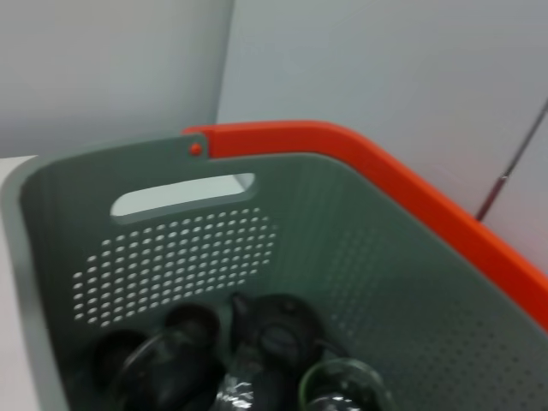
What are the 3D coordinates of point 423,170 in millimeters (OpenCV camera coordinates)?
(112, -30, 405)

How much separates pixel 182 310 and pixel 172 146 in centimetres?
15.6

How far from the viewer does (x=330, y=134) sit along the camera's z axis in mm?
409

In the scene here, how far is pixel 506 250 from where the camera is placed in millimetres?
327

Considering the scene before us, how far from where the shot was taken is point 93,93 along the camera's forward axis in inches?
24.77

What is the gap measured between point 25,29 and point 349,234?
0.402 metres

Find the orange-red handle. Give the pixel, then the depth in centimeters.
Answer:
(374,163), 39.5 centimeters

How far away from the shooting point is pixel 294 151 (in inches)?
16.08

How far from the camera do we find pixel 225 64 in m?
0.650

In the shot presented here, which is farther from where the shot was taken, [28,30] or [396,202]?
[28,30]

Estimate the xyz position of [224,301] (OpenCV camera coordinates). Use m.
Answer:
(-0.048, 0.082, 0.459)

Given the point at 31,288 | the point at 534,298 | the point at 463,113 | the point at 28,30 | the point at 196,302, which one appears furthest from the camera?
the point at 28,30

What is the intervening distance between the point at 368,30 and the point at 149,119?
1.165 ft

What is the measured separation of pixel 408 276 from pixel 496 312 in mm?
68

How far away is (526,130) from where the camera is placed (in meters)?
0.328

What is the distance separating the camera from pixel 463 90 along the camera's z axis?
0.362 metres

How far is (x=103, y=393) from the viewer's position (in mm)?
378

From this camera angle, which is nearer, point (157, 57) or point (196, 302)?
point (196, 302)
